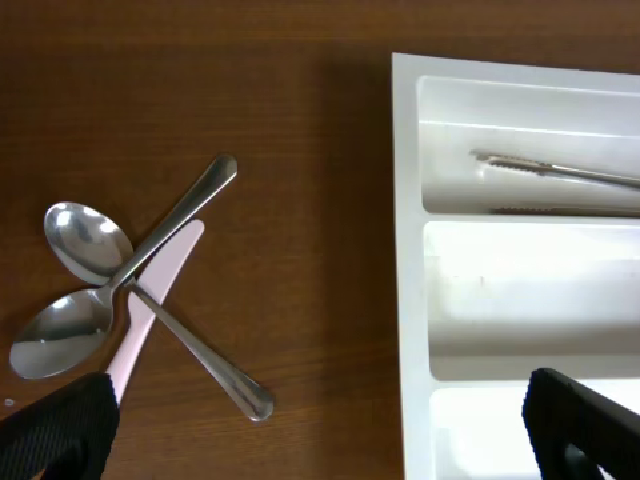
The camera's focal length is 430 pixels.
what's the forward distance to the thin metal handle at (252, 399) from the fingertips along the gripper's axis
about 13.8 centimeters

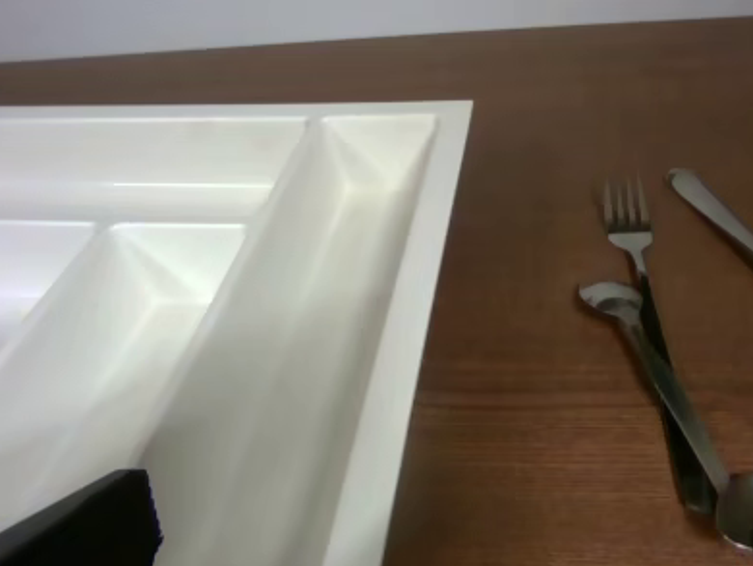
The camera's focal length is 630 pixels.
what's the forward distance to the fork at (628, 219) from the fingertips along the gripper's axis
about 26.3 centimeters

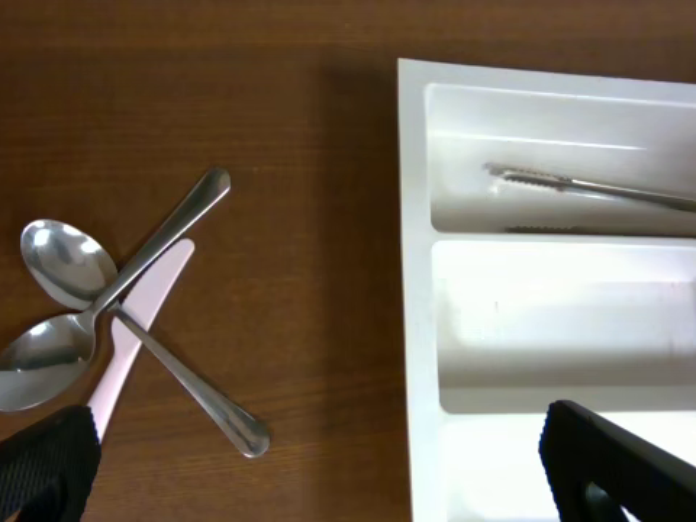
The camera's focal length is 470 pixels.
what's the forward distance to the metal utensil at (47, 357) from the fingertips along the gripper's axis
about 14.6 centimeters

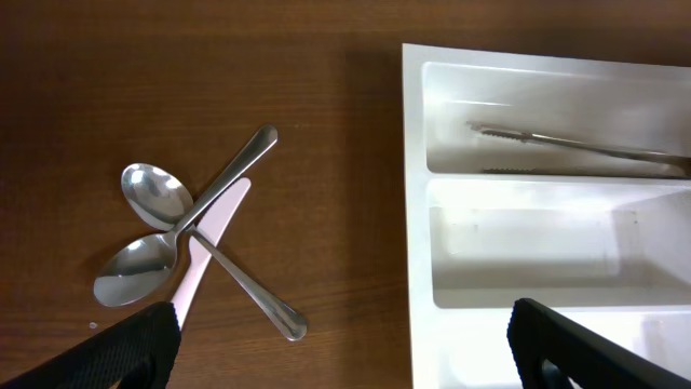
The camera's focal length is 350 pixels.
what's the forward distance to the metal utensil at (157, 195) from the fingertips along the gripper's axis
about 18.2 centimeters

